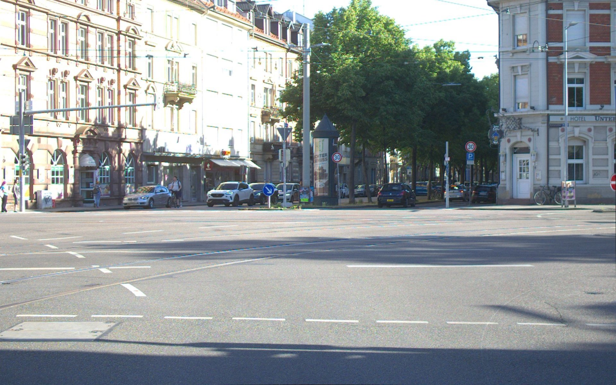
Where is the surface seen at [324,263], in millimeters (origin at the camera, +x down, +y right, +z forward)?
(1194, 301, 17572)

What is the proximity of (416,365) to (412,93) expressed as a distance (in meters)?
61.2

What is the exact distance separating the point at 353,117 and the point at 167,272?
55716 millimetres

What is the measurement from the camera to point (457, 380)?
8.10 m

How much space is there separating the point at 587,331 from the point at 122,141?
6405 centimetres

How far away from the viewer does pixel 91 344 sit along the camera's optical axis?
9.21 meters

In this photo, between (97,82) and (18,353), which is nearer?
(18,353)

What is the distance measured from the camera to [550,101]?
57589mm

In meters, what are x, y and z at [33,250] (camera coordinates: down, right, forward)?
(1.12, -4.96, 20.04)

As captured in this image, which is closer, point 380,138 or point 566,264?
point 566,264

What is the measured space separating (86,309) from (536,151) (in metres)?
49.6

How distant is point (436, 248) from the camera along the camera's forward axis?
20.7 meters

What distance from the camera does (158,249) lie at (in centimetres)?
2025

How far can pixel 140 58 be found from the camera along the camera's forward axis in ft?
246

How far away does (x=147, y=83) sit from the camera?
7545 centimetres

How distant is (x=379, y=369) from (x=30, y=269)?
910 centimetres

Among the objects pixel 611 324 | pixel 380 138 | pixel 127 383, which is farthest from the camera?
pixel 380 138

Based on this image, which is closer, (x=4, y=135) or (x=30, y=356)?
(x=30, y=356)

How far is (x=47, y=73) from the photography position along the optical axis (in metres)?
63.0

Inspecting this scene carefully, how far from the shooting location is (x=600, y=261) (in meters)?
18.3

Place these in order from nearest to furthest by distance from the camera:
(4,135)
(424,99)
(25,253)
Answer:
(25,253) < (4,135) < (424,99)

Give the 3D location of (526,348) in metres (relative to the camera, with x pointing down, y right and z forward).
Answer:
(1.38, 1.91, 9.54)

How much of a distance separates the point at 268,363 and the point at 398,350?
4.24 ft
